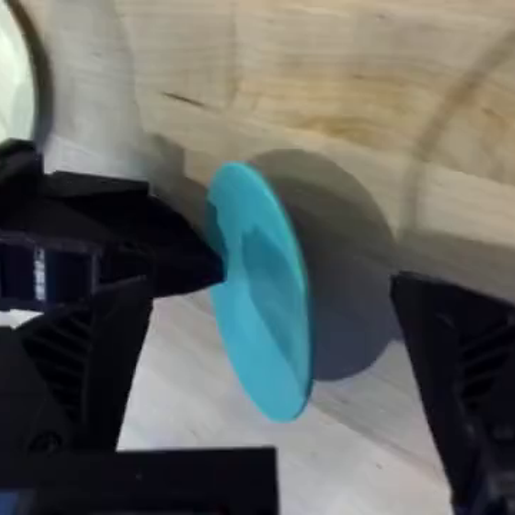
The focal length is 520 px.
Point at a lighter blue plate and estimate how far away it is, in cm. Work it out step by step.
Position in the image: (259, 298)
Opposite edges: (251, 167), (270, 418)
Size in pixels = sqrt((270 - 251)^2 + (418 - 167)^2) = 252 px
True size ≈ 11.0 cm
Depth = focal length * true size / size in pixels = 520 * 11.0 / 252 = 22.7 cm
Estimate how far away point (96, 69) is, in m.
0.30
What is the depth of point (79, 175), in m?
0.29
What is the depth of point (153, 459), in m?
0.10
